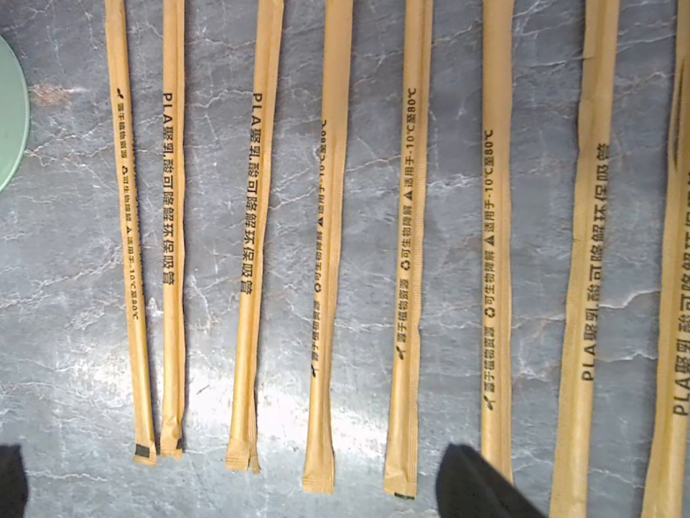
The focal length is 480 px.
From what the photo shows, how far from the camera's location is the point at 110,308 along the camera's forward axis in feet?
0.786

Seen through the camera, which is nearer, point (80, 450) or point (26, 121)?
point (26, 121)

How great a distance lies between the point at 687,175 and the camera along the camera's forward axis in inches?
8.69

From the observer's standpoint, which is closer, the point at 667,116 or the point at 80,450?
the point at 667,116

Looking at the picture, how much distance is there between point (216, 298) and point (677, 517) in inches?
7.97

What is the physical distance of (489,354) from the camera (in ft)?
0.759

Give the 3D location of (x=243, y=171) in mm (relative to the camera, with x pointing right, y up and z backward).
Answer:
(-50, 40, -228)

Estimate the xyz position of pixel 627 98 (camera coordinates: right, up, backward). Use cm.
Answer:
(10.7, 6.1, -22.0)

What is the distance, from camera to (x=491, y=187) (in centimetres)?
22.1

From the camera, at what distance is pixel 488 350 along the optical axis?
23.1 centimetres

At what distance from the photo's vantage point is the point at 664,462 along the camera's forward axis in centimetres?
23.7

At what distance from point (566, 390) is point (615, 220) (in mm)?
68

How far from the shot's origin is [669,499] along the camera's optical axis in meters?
0.239

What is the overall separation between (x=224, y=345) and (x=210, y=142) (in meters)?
0.094

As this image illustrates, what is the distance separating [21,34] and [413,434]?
0.274 m

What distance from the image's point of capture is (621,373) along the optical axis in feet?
0.774

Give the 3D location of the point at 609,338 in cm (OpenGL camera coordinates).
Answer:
(10.2, -2.8, -23.4)

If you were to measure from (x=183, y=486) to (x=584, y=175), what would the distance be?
0.229m

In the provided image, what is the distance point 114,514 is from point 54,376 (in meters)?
0.077

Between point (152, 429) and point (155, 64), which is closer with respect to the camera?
point (155, 64)

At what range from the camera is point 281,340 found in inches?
9.40
